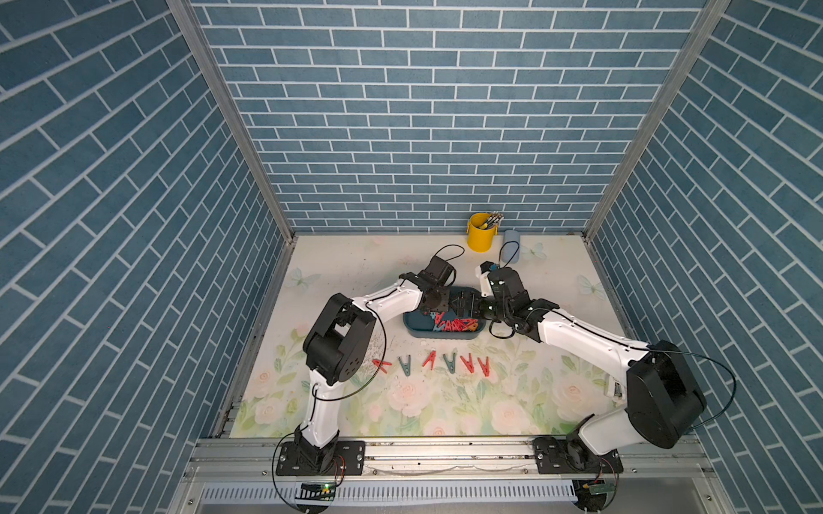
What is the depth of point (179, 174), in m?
0.721
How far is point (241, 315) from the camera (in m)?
0.961
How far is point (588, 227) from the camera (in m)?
1.243
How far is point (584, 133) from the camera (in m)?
0.959
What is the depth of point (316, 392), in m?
0.574
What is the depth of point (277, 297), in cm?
105.0
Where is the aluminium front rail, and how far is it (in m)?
(208, 460), 0.761 m
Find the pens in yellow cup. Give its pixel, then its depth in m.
(493, 221), 1.054 m
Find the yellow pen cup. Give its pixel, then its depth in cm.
(480, 238), 114.8 cm
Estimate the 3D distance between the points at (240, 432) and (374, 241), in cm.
71.4
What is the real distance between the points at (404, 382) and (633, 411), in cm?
55.9
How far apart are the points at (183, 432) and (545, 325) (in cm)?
84.1
